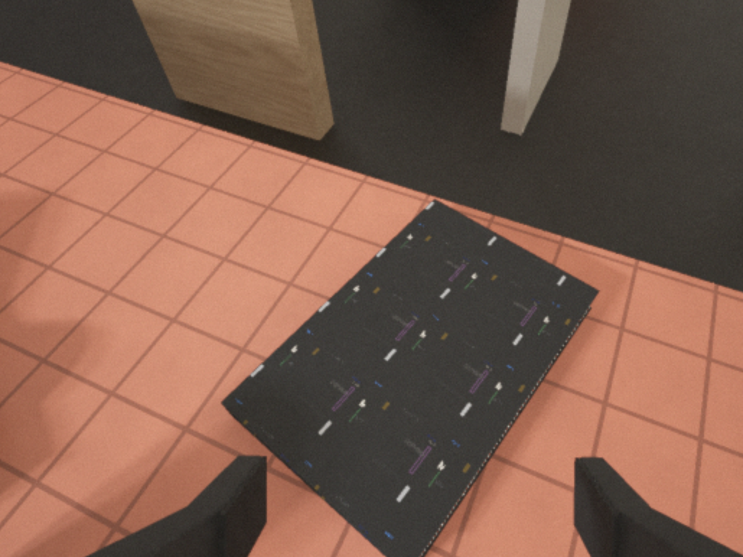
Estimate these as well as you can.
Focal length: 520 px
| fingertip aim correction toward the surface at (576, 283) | right by 101 millimetres / up by 35 millimetres |
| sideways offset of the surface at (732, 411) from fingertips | right by 185 millimetres |
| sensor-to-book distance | 299 millimetres |
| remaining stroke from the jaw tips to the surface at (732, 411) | 169 millimetres |
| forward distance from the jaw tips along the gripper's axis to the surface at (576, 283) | 203 millimetres |
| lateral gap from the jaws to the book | left by 6 millimetres |
